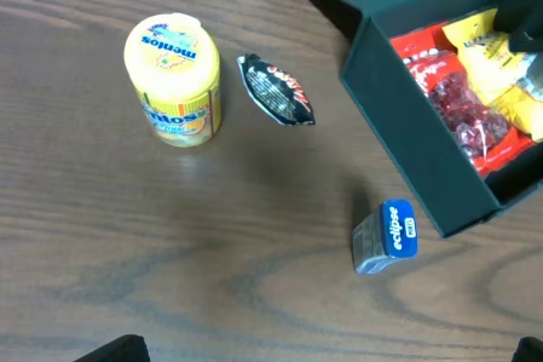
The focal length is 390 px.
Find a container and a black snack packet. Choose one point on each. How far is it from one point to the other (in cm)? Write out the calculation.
Container: pixel (172, 55), depth: about 23.7 cm
Black snack packet: pixel (277, 92), depth: about 33.4 cm
Gap across the image: about 5.2 cm
Depth gap = 33.4 - 23.7 = 9.7 cm
Total distance = sqrt(gap across the image^2 + depth gap^2) = sqrt(5.2^2 + 9.7^2) = 11.0 cm
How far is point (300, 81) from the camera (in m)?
0.360
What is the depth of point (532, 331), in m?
0.346
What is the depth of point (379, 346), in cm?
31.1
